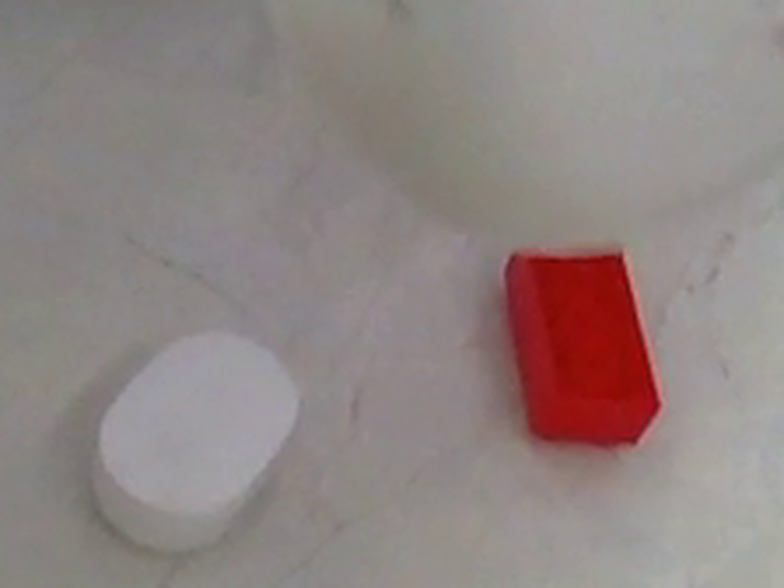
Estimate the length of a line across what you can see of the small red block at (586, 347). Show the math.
Actual span ≈ 3.8 cm
Edge pixels: (516, 360), (647, 336)
Apparent span = sqrt((647 - 516)^2 + (360 - 336)^2) = 133 px
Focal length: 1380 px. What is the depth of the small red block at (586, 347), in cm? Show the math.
Depth = focal length * actual span / apparent span = 1380 * 3.8 / 133 = 39.4 cm
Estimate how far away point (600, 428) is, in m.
0.38
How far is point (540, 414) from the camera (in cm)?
38.3
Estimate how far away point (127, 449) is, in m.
0.33
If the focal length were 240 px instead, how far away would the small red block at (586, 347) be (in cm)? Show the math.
Depth = focal length * actual span / apparent span = 240 * 3.8 / 133 = 6.9 cm
